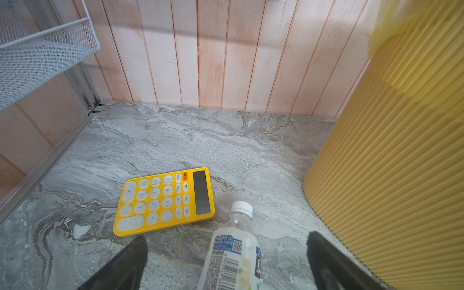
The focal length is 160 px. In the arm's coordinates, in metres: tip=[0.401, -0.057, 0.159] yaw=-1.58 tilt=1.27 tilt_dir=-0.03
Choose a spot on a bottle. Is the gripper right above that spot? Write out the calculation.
Bottle: at (231, 271)
Where the gripper would land: (219, 274)
Gap right in the image ≈ 0.010 m
Gap up in the image ≈ 0.002 m
Image right, in the arm's axes = (cos(yaw), sin(yaw)) = (cos(-1.58), sin(-1.58)) = (-0.009, -1.000)
Image up, in the arm's axes = (-sin(yaw), cos(yaw)) = (1.000, -0.009)
Move = gap right × image right + gap up × image up = 0.010 × (-0.009, -1.000) + 0.002 × (1.000, -0.009) = (0.002, -0.010) m
Target = tip + move = (0.401, -0.057) + (0.002, -0.010) = (0.403, -0.067) m
Length of the move = √(0.002² + (-0.010)²) = 0.010 m
Lined up (within 0.02 m)? 0.010 < 0.02, so yes
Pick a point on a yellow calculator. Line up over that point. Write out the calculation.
Yellow calculator: at (163, 200)
Where the gripper would land: (219, 274)
Gap right in the image ≈ -0.086 m
Gap up in the image ≈ 0.090 m
Image right, in the arm's axes = (cos(yaw), sin(yaw)) = (cos(-1.58), sin(-1.58)) = (-0.009, -1.000)
Image up, in the arm's axes = (-sin(yaw), cos(yaw)) = (1.000, -0.009)
Move = gap right × image right + gap up × image up = -0.086 × (-0.009, -1.000) + 0.090 × (1.000, -0.009) = (0.091, 0.085) m
Target = tip + move = (0.401, -0.057) + (0.091, 0.085) = (0.492, 0.028) m
Length of the move = √(0.091² + 0.085²) = 0.125 m
Lined up to begin with (within 0.02 m)? 0.125 ≥ 0.02, so no
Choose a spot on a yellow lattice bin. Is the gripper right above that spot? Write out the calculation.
Yellow lattice bin: at (384, 185)
Where the gripper would land: (219, 274)
Gap right in the image ≈ 0.163 m
Gap up in the image ≈ 0.062 m
Image right, in the arm's axes = (cos(yaw), sin(yaw)) = (cos(-1.58), sin(-1.58)) = (-0.009, -1.000)
Image up, in the arm's axes = (-sin(yaw), cos(yaw)) = (1.000, -0.009)
Move = gap right × image right + gap up × image up = 0.163 × (-0.009, -1.000) + 0.062 × (1.000, -0.009) = (0.061, -0.164) m
Target = tip + move = (0.401, -0.057) + (0.061, -0.164) = (0.462, -0.221) m
Length of the move = √(0.061² + (-0.164)²) = 0.175 m
Lined up (within 0.02 m)? 0.175 ≥ 0.02, so no
